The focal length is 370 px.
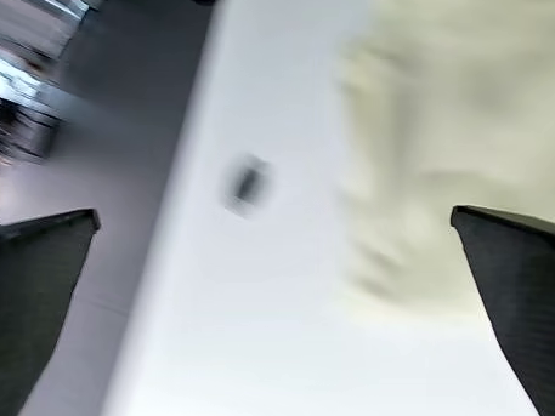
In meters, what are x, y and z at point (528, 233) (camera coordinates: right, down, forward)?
(0.046, 0.005, 0.065)

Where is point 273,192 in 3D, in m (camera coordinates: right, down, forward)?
(-0.003, -0.015, 0.343)

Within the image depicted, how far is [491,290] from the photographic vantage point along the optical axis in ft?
0.260

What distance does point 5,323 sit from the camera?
0.219 ft

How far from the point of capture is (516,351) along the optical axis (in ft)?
0.230

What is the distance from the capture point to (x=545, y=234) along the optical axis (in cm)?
6.2

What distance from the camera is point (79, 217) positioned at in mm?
94

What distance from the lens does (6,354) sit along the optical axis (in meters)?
0.068

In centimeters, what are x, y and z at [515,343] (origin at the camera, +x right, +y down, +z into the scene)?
(4.8, 2.7, 7.1)

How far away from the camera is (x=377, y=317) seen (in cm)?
22.1

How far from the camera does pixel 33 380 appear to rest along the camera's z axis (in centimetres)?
7.6

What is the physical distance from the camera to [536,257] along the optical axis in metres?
0.063
